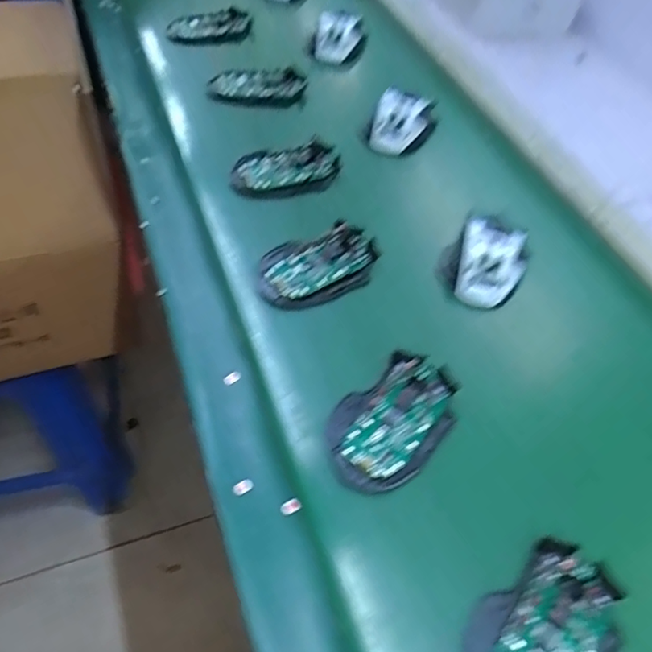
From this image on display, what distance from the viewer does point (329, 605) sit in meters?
0.338

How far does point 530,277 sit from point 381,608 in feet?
1.193

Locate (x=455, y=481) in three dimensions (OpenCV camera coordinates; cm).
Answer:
(13.6, 16.2, 58.6)

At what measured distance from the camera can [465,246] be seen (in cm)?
51.2

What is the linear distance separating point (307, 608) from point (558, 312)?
1.220 ft

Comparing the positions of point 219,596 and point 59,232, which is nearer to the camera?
point 59,232

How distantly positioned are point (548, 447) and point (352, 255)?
28.8 cm

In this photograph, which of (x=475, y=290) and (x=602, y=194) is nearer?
(x=475, y=290)

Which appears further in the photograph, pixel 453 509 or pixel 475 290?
pixel 453 509

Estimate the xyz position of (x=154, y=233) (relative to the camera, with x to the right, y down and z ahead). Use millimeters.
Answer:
(-157, -85, 516)

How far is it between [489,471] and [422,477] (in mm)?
69

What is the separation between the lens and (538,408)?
0.577 m

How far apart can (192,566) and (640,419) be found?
808 mm

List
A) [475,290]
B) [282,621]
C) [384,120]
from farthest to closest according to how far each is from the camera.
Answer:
1. [384,120]
2. [475,290]
3. [282,621]

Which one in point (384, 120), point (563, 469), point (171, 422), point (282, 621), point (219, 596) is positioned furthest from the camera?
point (171, 422)

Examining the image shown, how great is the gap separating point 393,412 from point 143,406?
878 mm

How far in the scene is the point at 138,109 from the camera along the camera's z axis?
0.594 metres

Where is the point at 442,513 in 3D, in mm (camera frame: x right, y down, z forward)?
(121, 195, 585)

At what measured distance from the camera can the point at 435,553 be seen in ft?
1.899

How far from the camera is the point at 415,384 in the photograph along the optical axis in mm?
429

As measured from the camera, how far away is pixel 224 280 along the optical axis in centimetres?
48.6

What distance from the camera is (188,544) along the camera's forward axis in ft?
3.424

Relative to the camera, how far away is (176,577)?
3.336 ft
